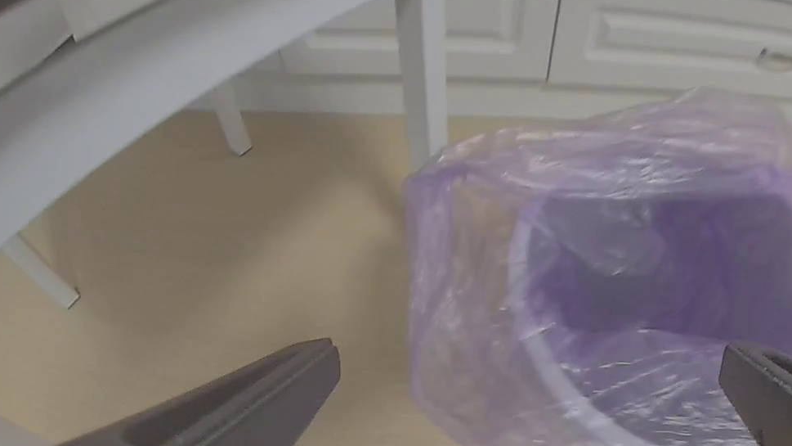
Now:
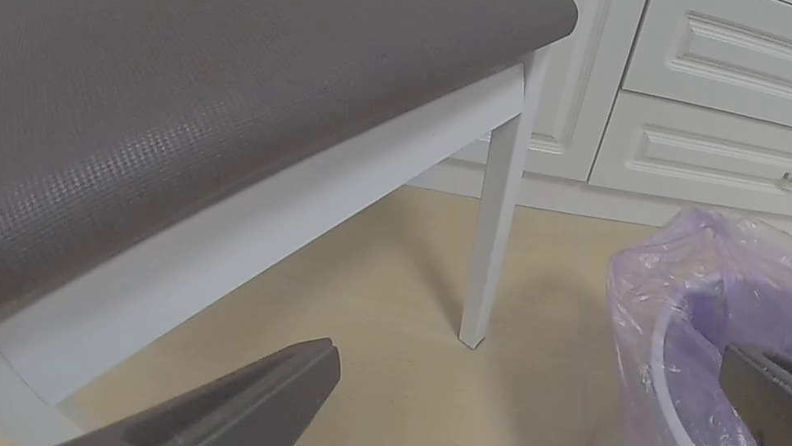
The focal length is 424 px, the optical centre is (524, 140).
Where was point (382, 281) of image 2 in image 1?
[338, 218]
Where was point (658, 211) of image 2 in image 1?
[630, 104]
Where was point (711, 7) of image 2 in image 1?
out of view
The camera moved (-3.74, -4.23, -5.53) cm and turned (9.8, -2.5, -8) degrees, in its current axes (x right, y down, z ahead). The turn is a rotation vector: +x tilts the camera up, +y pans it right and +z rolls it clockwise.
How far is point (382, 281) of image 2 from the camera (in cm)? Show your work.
Same point in image 1: (338, 218)
Lens distortion: too large to triangulate
Depth by eye ≈ 56.0 cm
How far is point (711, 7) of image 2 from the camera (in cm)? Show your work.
Same point in image 1: out of view, so can't triangulate
Depth by eye ≈ 52.4 cm
